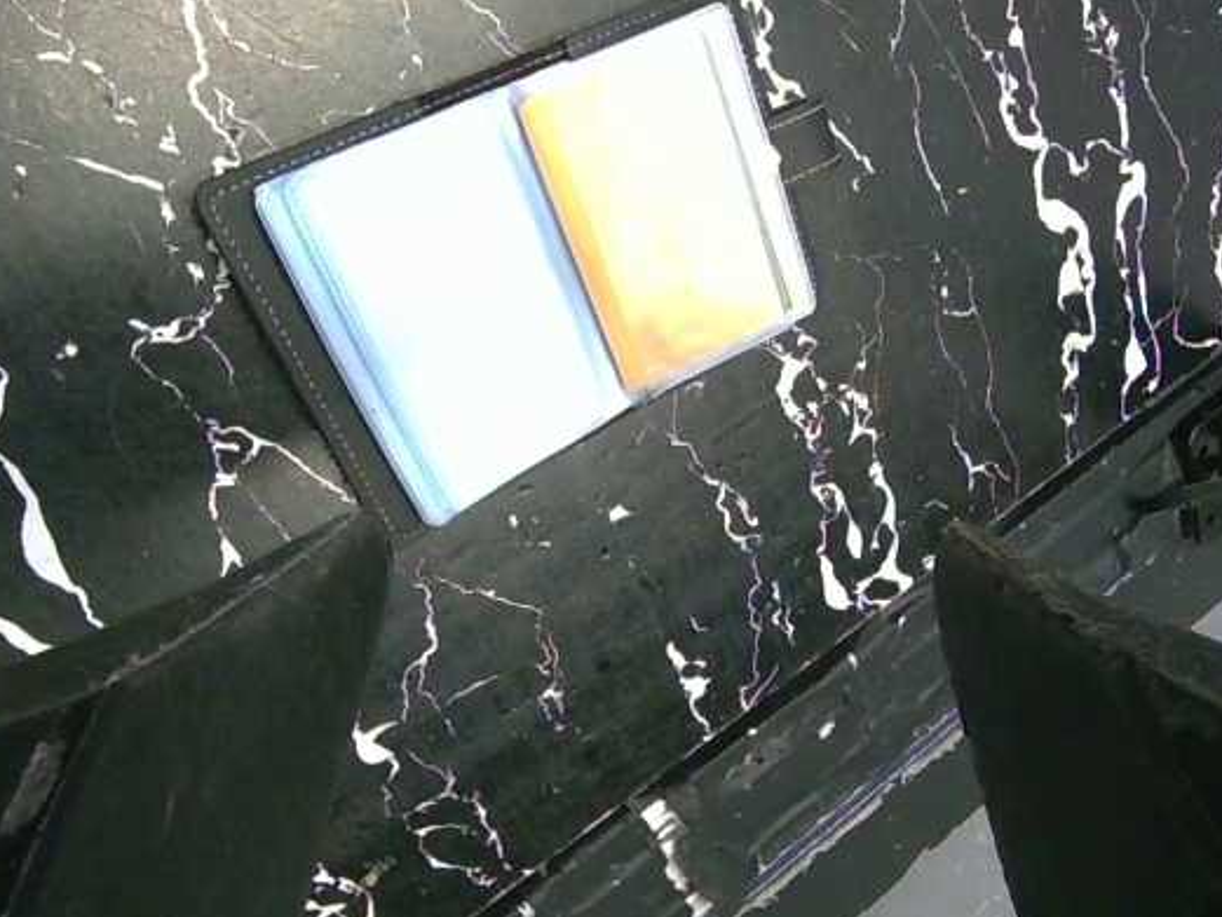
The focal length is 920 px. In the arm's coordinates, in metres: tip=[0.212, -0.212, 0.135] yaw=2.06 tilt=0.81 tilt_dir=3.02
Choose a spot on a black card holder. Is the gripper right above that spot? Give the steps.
Black card holder: at (796, 127)
Spot straight below the gripper: (449, 403)
Gap right in the image ≈ 0.105 m
Gap up in the image ≈ 0.072 m
Image right, in the arm's axes = (cos(yaw), sin(yaw)) = (cos(2.06), sin(2.06)) = (-0.470, 0.883)
Image up, in the arm's axes = (-sin(yaw), cos(yaw)) = (-0.883, -0.470)
Move = gap right * image right + gap up * image up = 0.105 * (-0.470, 0.883) + 0.072 * (-0.883, -0.470) = (-0.113, 0.059) m
Goal = tip + move = (0.212, -0.212) + (-0.113, 0.059) = (0.099, -0.153) m
Distance to move = sqrt((-0.113)^2 + 0.059^2) = 0.127 m
Lined up (within 0.02 m)? 0.127 >= 0.02, so no
